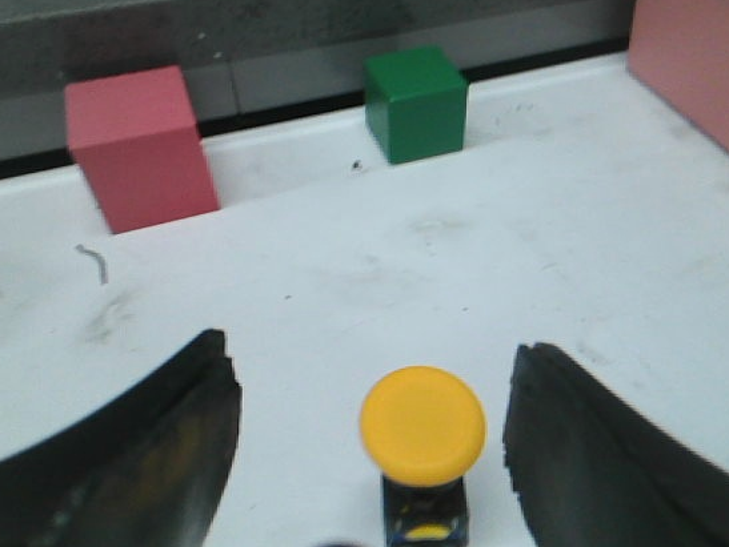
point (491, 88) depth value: 0.444 meters
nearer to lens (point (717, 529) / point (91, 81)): point (717, 529)
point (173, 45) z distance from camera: 0.363 meters
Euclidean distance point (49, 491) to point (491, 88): 0.420 meters
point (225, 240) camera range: 0.354 meters
